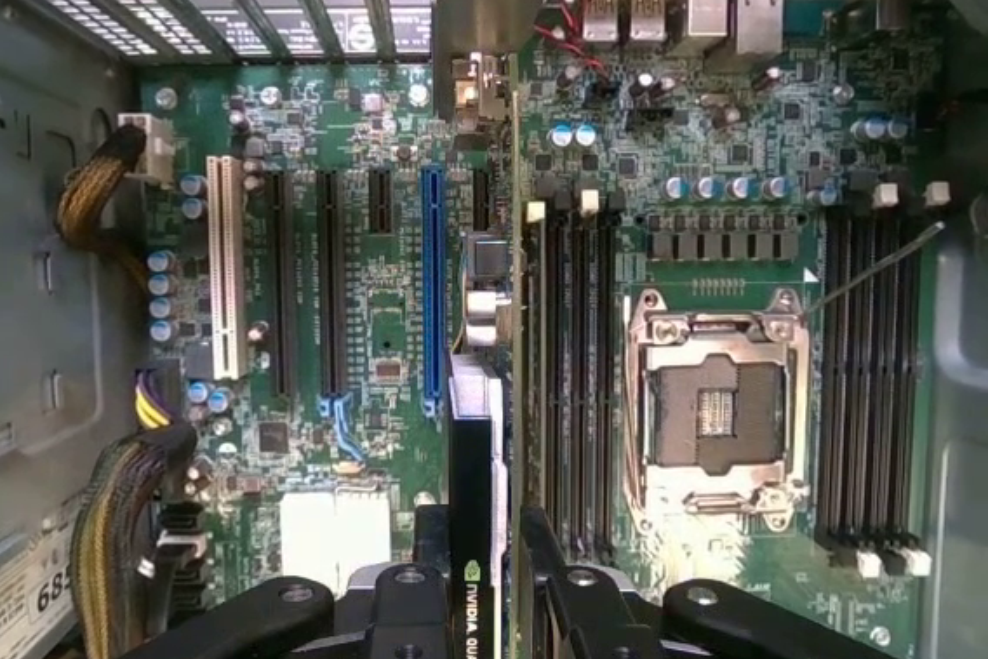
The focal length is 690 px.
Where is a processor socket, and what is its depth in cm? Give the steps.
Pixel: (715, 379)
Opposite edges: (717, 313), (717, 512)
Span in pixels = 512 − 313 = 199 px
Real span ≈ 8.2 cm
Depth = focal length × real span / span in pixels = 690 × 8.2 / 199 = 28.4 cm
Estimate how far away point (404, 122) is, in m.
0.270
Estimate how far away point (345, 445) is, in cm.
28.1
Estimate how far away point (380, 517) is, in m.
0.279
